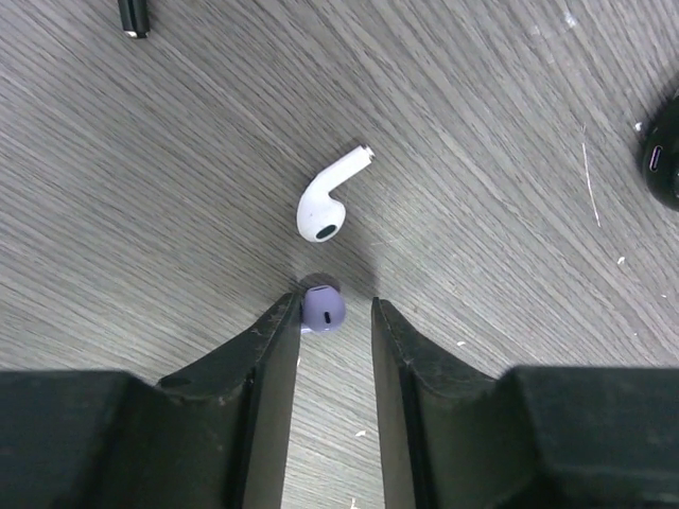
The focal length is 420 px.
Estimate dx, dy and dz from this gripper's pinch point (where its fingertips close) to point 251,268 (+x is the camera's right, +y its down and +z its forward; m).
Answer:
(-0.028, -0.013, -0.008)

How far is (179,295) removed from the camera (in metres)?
0.142

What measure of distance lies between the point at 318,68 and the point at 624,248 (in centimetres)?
13.9

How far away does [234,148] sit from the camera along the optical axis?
12.1cm

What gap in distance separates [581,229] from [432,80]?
0.085 m

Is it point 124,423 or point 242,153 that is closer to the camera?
point 124,423

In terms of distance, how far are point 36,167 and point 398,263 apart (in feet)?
0.377

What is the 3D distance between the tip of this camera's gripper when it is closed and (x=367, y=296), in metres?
0.014

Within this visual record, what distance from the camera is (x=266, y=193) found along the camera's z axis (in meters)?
0.129

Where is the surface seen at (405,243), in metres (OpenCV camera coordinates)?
(0.023, -0.005, 0.147)

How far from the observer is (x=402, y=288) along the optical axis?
157mm

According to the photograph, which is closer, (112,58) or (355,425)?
(112,58)

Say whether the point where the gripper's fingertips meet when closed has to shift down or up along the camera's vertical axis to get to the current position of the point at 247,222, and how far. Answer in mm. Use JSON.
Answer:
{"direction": "up", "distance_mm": 28}

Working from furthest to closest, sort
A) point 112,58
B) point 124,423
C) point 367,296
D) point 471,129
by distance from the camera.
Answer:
point 367,296
point 471,129
point 112,58
point 124,423

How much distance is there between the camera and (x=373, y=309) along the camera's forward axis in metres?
0.138

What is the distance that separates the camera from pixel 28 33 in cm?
9.9

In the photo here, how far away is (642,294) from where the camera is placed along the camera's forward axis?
18.0cm

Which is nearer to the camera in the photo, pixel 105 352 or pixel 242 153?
pixel 242 153

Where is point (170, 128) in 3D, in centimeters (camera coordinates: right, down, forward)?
(-4.7, -3.6, 11.5)

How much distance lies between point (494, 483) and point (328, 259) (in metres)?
0.108

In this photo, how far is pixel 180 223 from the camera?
12.9 centimetres

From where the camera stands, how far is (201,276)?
0.460 ft

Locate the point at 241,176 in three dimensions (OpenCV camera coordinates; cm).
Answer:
(-3.0, -2.4, 12.5)

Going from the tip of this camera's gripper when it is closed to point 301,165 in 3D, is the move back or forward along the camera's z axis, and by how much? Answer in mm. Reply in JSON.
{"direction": "back", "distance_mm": 23}

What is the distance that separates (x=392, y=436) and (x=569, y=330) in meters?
0.133

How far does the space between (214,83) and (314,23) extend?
31 millimetres

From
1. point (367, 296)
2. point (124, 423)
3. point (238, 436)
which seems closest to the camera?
point (124, 423)
